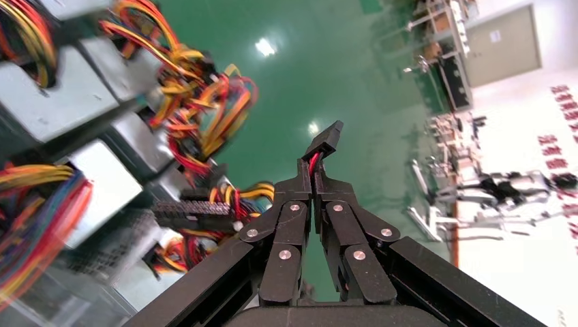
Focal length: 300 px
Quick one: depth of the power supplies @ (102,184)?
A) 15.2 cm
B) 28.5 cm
B

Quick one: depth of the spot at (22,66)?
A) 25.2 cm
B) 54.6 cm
A

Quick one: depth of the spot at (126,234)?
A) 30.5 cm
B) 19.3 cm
A

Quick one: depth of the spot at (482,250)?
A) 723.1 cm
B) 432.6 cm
B

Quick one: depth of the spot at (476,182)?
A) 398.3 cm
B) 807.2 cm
A

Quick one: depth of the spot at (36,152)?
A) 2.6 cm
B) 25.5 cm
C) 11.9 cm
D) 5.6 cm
B

